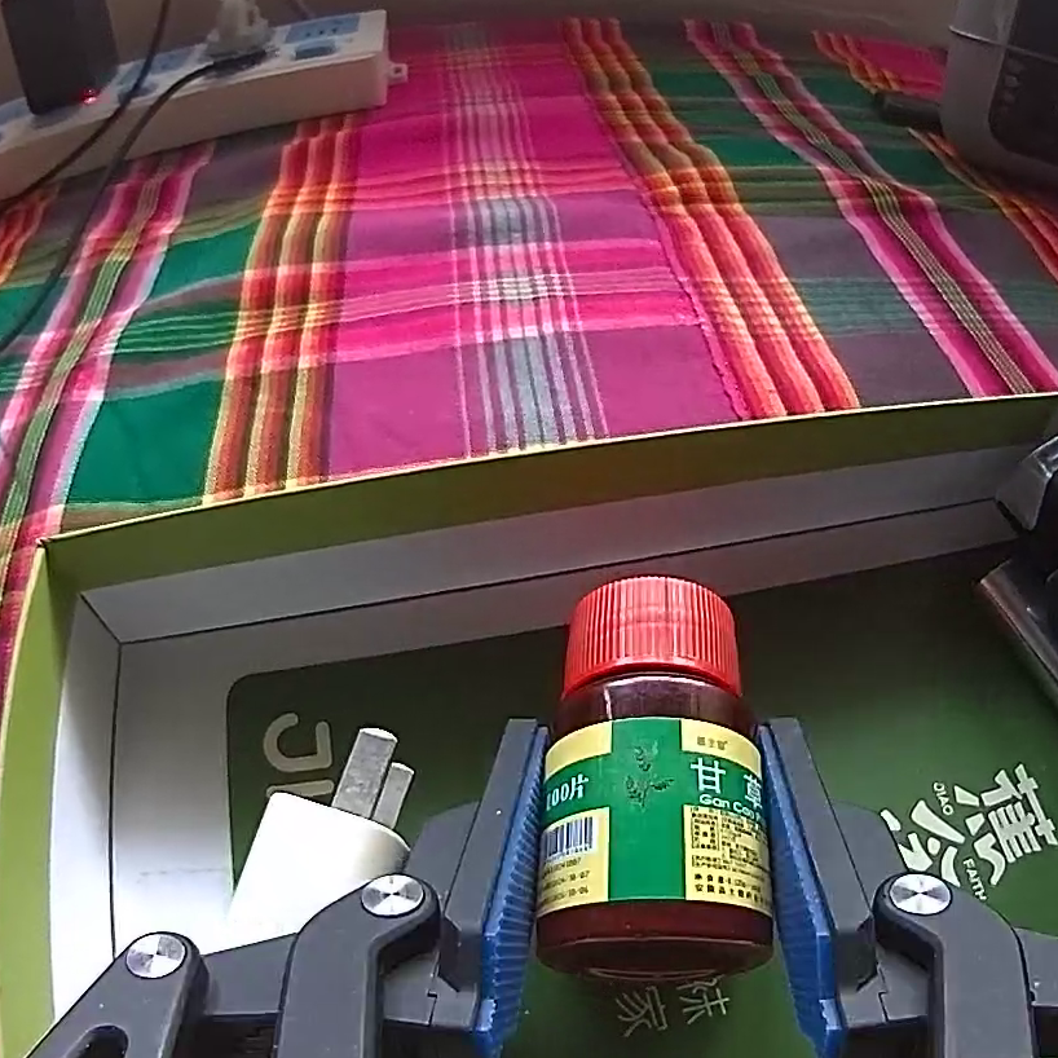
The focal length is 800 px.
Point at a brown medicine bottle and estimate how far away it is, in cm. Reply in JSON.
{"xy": [656, 824], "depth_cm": 9.3}
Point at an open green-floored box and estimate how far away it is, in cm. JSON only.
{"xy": [520, 488], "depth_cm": 13.2}
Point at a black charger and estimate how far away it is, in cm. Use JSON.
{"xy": [61, 29], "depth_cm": 21.7}
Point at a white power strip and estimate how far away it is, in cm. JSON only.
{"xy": [180, 114], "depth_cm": 25.2}
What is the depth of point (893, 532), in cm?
16.2
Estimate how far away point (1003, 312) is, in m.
0.231
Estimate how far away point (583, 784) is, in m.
0.099
